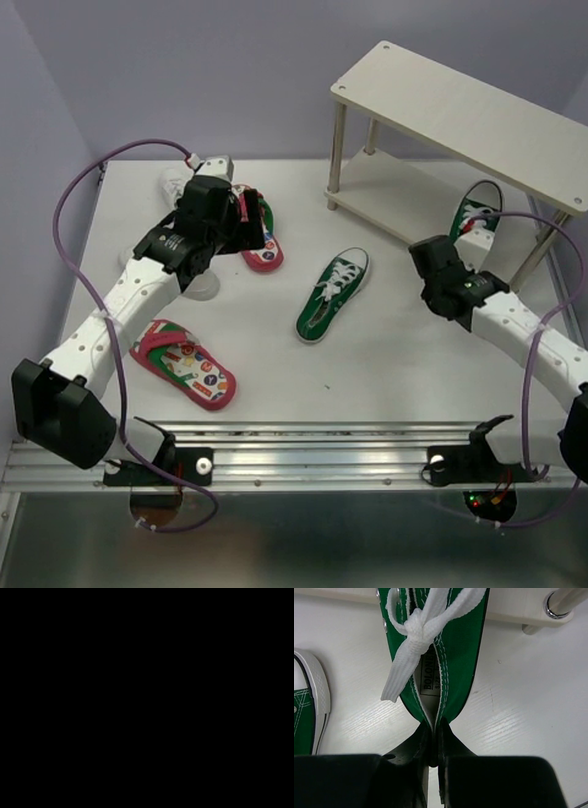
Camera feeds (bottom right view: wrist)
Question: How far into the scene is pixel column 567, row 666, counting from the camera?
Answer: 26 cm.

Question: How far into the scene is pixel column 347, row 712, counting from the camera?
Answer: 27 cm.

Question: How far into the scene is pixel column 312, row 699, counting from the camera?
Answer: 23 cm.

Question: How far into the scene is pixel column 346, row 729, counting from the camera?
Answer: 27 cm.

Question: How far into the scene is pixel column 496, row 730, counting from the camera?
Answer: 26 cm.

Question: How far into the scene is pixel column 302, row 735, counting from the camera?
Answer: 23 cm.

